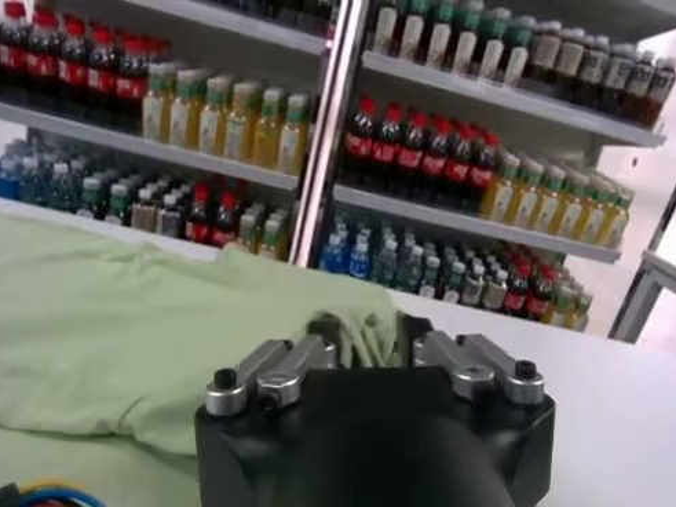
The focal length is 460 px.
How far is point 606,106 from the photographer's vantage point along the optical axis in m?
1.231

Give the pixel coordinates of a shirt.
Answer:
(361, 338)

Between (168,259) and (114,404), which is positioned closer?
(114,404)

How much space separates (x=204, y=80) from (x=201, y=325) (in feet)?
3.582

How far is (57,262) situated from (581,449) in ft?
1.400

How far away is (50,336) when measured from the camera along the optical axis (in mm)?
302

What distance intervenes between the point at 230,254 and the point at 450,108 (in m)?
1.216

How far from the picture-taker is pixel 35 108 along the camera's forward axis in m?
1.240

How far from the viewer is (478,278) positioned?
4.324ft

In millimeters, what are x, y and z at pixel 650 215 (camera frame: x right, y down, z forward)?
(927, -113, 1273)

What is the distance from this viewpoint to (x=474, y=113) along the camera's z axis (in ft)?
4.880

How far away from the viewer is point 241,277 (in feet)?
1.428

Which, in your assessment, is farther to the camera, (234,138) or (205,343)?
(234,138)

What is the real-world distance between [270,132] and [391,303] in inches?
35.85

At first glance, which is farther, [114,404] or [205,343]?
[205,343]

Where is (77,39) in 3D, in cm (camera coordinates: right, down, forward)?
(-65.6, -54.2, 121.6)

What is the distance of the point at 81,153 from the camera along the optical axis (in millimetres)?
1483

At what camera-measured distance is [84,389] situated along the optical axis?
26.5cm
